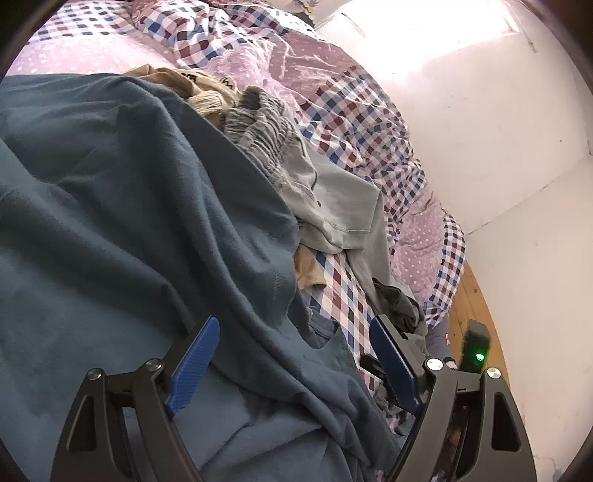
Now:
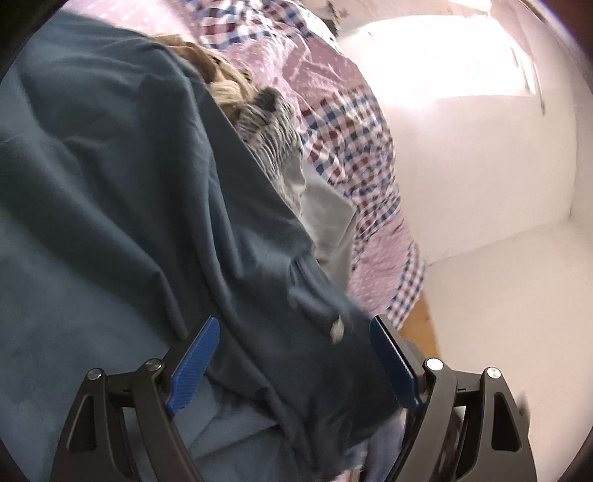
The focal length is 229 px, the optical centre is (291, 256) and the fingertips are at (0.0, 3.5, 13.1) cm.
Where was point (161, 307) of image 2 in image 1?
[176, 318]
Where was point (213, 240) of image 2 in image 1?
[216, 244]
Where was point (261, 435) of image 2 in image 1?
[304, 439]
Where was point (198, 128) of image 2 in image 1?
[178, 138]
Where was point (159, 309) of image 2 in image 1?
[174, 320]
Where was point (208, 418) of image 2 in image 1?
[237, 426]
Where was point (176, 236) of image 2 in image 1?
[178, 245]
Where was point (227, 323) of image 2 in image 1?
[244, 326]
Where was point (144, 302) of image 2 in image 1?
[157, 315]
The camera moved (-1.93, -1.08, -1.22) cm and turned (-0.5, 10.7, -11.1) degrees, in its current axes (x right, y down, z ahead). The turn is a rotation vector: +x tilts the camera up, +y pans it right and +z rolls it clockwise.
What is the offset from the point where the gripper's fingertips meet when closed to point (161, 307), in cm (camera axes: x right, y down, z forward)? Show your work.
Same point in image 1: (176, 318)
Lens distortion: large, but it has little effect on this depth
Corrected for the turn = (176, 318) rotated by (0.5, -10.7, 11.1) degrees = (105, 293)
Shift in x = 105 - 161 = -56 px
Pixels from centre = 105 - 291 = -186 px
Depth = (focal length * move right - pixels from centre * move ahead) / shift = (229 * (-1.93) - (-186) * (-1.22)) / (-56) = (-441.97 - 226.92) / (-56) = -668.89 / (-56) = 11.9 cm
Right of the camera: about -7.8 cm
Down from the camera: about 3.1 cm
Offset = (right, down, depth) - fingertips = (-7.8, 3.1, 11.9) - (0.0, 3.5, 13.1) = (-7.8, -0.4, -1.2) cm
Between the fingers? no
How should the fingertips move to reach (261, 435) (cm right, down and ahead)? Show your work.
Same point in image 1: (304, 439)
Lens distortion: large, but it has little effect on this depth
Corrected for the turn = (304, 439) rotated by (0.5, -10.7, 11.1) degrees = (225, 435)
Shift in x = 225 - 261 = -36 px
Pixels from centre = 225 - 291 = -66 px
Depth = (focal length * move right - pixels from centre * move ahead) / shift = (229 * (-1.93) - (-66) * (-1.22)) / (-36) = (-441.97 - 80.52) / (-36) = -522.49 / (-36) = 14.5 cm
Right of the camera: about -2.5 cm
Down from the camera: about 14.8 cm
Offset = (right, down, depth) - fingertips = (-2.5, 14.8, 14.5) - (0.0, 3.5, 13.1) = (-2.5, 11.3, 1.4) cm
Between the fingers? no
